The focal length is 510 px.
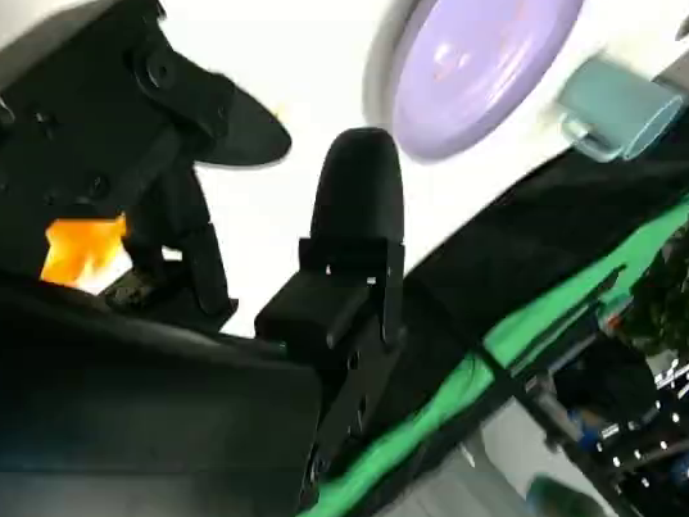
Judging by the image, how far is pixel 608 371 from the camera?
8.670 feet

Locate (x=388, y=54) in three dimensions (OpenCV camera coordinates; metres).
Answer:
(0.028, -0.133, 0.325)

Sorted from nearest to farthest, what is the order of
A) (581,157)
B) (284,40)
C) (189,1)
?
(189,1) < (284,40) < (581,157)

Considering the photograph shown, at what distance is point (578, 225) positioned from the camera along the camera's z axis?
2.964ft

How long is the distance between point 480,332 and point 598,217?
1.057ft

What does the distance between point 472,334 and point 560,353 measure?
0.601m

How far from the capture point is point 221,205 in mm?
324

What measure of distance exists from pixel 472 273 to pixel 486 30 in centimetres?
54.3

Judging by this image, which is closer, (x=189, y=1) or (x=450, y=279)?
(x=189, y=1)

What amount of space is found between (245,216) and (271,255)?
0.196 feet

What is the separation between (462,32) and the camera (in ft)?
1.168

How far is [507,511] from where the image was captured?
1.427m

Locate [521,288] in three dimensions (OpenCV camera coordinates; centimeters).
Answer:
(29.6, 4.9, 85.0)

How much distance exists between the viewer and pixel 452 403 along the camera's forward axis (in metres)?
0.863

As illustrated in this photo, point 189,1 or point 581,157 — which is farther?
point 581,157

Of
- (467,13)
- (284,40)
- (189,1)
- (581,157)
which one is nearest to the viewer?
(189,1)

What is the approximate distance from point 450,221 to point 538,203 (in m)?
0.420

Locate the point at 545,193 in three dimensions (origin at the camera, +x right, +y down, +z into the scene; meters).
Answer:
(0.373, -0.122, 0.938)

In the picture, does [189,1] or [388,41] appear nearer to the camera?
[189,1]

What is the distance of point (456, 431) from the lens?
1.028 meters

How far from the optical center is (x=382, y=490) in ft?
3.249

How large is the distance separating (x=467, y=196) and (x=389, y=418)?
0.380 m

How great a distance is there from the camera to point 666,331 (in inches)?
120.89
